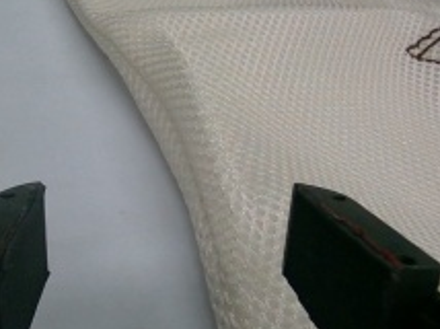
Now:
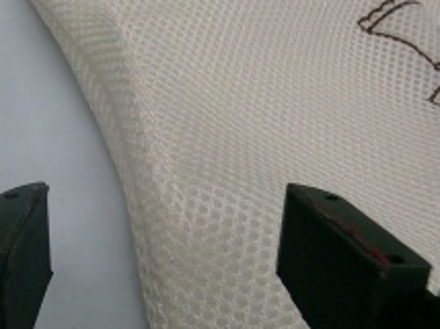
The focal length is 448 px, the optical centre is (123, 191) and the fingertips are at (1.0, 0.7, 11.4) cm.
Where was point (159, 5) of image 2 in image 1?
[213, 30]
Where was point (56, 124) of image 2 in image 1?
[114, 142]
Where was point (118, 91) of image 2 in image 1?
[179, 106]
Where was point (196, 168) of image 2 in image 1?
[263, 179]
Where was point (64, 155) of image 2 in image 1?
[123, 171]
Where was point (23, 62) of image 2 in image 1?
[80, 85]
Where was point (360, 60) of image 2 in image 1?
[412, 85]
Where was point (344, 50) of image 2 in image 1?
[395, 75]
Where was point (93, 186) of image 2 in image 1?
[153, 200]
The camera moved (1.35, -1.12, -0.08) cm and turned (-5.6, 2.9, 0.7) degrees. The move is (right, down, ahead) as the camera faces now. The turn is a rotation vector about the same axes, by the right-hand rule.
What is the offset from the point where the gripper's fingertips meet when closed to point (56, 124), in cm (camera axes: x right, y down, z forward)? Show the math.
Match in image 1: (114, 142)
Lens distortion: small
Corrected for the turn = (114, 142) rotated by (5.6, -2.9, -0.7) degrees = (90, 97)
Parallax in x = 90 - 56 = 34 px
Pixels from centre = 90 - 123 = -33 px
Depth = (focal length * move right - pixels from centre * move ahead) / parallax = (448 * 1.35 - (-33) * (-0.08)) / 34 = (604.8 - 2.64) / 34 = 602.16 / 34 = 17.7 cm
Right of the camera = (x - centre x) * depth / focal length = (56 - 123) * 17.7 / 448 = -2.6 cm
Down from the camera = (y - centre y) * depth / focal length = (124 - 191) * 17.7 / 448 = -2.6 cm
From the fingertips = (right, down, depth) - fingertips = (-2.6, -2.6, 17.7) - (1.0, 0.7, 11.4) = (-3.6, -3.3, 6.3) cm
Between the fingers? no
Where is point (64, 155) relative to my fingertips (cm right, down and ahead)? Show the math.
Match in image 1: (123, 171)
Lens distortion: small
Corrected for the turn = (123, 171) rotated by (5.6, -2.9, -0.7) degrees = (100, 127)
Parallax in x = 100 - 64 = 36 px
Pixels from centre = 100 - 123 = -23 px
Depth = (focal length * move right - pixels from centre * move ahead) / parallax = (448 * 1.35 - (-23) * (-0.08)) / 36 = (604.8 - 1.84) / 36 = 602.96 / 36 = 16.7 cm
Right of the camera = (x - centre x) * depth / focal length = (64 - 123) * 16.7 / 448 = -2.2 cm
Down from the camera = (y - centre y) * depth / focal length = (155 - 191) * 16.7 / 448 = -1.3 cm
From the fingertips = (right, down, depth) - fingertips = (-2.2, -1.3, 16.7) - (1.0, 0.7, 11.4) = (-3.2, -2.0, 5.3) cm
Between the fingers? no
